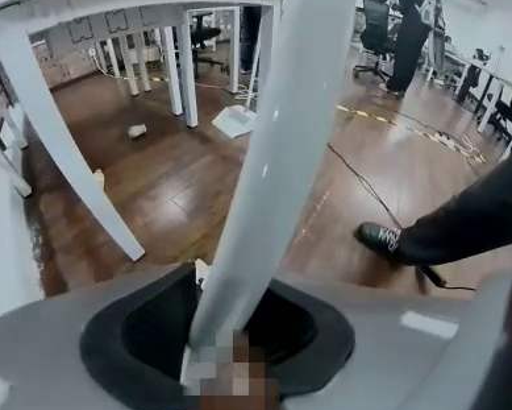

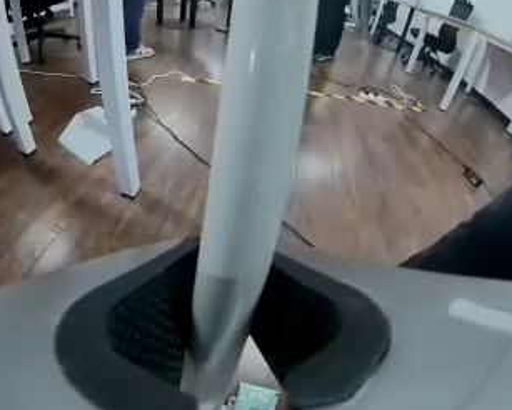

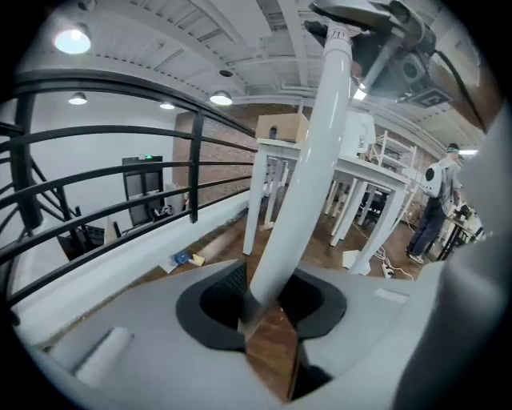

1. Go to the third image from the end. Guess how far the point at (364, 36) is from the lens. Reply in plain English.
Its depth is about 198.5cm.
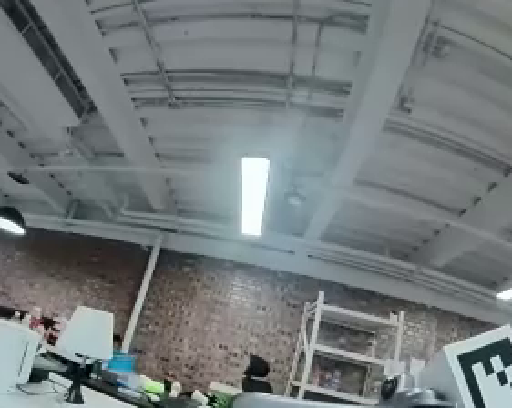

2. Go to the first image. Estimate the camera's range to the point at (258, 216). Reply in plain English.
Maybe 6.9cm.
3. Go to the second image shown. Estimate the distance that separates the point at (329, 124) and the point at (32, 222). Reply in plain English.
Just about 142.1cm.
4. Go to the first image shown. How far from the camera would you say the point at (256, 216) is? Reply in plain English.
Roughly 6.9cm from the viewpoint.
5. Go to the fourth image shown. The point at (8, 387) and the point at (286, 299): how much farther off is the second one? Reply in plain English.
Around 309.5cm, I think.
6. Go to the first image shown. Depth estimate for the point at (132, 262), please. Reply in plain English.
61.1cm or so.
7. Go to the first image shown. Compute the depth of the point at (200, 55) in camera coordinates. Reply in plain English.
Maybe 245.8cm.
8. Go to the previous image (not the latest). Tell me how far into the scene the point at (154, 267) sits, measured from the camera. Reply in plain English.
Roughly 54.7cm.
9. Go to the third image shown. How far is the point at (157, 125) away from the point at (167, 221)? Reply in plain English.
The distance is about 598.3cm.
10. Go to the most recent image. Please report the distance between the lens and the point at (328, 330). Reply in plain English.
That's 331.7cm.
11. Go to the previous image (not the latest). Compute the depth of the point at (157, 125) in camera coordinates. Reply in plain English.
The camera is 384.8cm from the point at (157, 125).
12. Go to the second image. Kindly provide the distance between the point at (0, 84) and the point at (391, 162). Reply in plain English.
Somewhere around 169.7cm.
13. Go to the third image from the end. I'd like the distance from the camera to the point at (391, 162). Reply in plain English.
Around 123.0cm.
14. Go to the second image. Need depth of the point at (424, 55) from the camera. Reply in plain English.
Estimated at 293.7cm.
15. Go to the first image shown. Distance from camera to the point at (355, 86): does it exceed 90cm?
Yes
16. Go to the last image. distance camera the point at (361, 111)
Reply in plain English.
Around 188.9cm.
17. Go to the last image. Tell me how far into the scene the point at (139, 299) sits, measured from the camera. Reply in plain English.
Close to 323.7cm.
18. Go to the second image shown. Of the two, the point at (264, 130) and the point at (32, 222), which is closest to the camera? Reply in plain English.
The closer one is the point at (264, 130).
